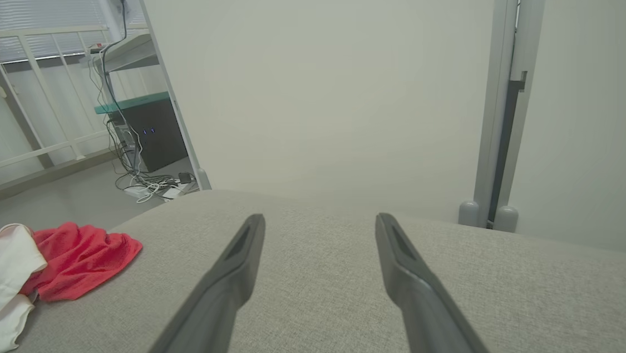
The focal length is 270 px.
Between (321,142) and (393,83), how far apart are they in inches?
9.26

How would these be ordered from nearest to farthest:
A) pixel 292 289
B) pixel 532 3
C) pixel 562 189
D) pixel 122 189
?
pixel 292 289 < pixel 532 3 < pixel 562 189 < pixel 122 189

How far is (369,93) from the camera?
24.49 inches

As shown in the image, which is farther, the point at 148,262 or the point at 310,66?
the point at 310,66

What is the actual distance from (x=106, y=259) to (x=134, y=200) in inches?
57.04

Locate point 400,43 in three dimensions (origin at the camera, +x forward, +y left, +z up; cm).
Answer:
(55.1, -17.2, 26.0)

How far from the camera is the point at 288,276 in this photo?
0.873 ft

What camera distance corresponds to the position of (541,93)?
1.510 feet

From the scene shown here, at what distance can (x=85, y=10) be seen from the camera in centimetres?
229.5

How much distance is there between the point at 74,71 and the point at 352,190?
2.678 metres

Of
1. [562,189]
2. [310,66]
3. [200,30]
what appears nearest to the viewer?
[562,189]

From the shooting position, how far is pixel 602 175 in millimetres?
447

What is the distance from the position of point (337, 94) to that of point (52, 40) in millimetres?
2675

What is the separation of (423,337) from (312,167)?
0.732 m

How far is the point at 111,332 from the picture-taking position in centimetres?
23.4

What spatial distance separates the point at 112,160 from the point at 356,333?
287.8cm

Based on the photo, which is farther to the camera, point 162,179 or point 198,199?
point 162,179

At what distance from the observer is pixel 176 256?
0.329m

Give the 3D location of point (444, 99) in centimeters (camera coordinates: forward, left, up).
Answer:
(54.5, -25.9, 15.0)

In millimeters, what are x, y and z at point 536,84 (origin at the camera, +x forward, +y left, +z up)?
(459, -377, 155)

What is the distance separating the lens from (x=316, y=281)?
253 mm

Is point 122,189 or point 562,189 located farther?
point 122,189

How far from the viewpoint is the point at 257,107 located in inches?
32.06
